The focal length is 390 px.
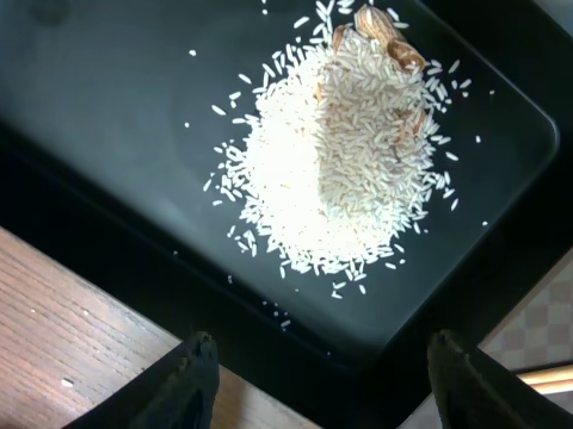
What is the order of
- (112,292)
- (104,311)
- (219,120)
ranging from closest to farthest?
(112,292) → (219,120) → (104,311)

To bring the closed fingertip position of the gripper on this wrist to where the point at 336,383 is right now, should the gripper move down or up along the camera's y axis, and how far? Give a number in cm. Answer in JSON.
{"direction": "down", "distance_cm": 5.6}

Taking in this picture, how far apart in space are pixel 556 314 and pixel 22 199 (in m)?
0.27

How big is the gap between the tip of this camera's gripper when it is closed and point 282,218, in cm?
10.3

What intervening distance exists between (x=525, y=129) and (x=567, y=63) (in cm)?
4.0

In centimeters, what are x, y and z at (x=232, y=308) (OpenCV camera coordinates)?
(-2.7, 4.8, 20.2)

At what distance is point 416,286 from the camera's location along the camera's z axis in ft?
0.65

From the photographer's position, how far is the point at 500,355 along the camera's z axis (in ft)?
0.67

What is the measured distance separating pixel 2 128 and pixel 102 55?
0.198ft

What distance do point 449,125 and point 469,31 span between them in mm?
41

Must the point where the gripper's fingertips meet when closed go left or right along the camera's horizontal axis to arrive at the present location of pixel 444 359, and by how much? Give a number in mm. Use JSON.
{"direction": "right", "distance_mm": 28}

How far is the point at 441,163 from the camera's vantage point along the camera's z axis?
0.18m

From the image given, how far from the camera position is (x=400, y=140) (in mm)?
176

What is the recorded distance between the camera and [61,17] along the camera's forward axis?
0.18 m

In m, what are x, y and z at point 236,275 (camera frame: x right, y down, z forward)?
(-0.025, 0.032, 0.203)

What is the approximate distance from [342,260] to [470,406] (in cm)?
12.7

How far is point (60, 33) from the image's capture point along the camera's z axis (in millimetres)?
182

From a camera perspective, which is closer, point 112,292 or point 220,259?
point 112,292

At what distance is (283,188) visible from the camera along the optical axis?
7.38 inches

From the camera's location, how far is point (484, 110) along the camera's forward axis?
17.4 cm

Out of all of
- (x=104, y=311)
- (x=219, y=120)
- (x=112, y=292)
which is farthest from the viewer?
(x=104, y=311)

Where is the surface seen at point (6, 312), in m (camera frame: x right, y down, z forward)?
(-0.150, 0.053, 0.220)

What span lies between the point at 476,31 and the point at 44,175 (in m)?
0.21

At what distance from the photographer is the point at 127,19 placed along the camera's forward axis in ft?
0.58

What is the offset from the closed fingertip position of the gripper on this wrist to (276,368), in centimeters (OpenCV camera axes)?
(-1.2, 4.0, 9.1)

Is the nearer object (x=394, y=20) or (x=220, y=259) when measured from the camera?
(x=394, y=20)

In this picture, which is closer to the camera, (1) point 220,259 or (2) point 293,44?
(2) point 293,44
